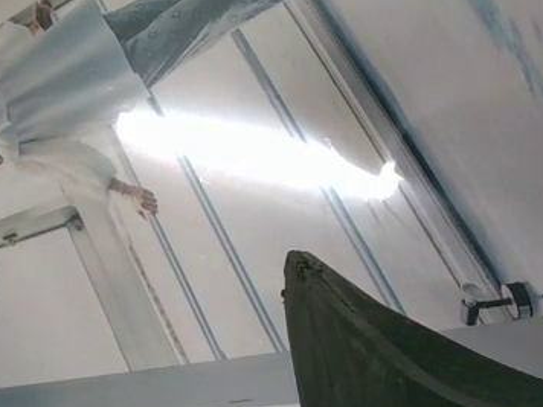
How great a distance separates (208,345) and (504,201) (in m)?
0.11

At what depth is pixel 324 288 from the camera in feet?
0.38

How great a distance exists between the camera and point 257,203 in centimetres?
21.0

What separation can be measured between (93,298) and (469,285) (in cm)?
13.7

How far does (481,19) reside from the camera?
168 millimetres

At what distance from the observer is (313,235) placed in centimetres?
20.6

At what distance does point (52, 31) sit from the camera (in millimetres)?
219

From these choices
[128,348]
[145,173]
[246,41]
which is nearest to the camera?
[246,41]

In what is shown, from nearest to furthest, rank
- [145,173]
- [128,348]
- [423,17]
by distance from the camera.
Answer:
[423,17] < [145,173] < [128,348]

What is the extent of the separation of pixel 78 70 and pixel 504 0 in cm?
13.3

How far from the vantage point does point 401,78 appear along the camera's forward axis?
18.0cm

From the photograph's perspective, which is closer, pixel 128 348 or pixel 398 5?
pixel 398 5

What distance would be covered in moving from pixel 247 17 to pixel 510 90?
72 mm

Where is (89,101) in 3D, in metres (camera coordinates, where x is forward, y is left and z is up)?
(0.223, 0.064, 0.036)

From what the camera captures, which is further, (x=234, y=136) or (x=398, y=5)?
(x=234, y=136)

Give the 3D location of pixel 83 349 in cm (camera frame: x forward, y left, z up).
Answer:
(26.5, 7.7, -6.0)

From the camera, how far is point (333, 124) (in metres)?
0.19

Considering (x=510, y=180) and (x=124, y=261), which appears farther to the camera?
(x=124, y=261)

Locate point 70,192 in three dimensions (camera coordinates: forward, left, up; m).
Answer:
(0.241, 0.075, 0.004)

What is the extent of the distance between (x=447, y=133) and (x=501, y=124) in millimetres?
13

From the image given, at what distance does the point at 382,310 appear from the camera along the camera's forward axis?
0.353ft

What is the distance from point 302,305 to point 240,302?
0.10 metres

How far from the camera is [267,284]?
0.716ft
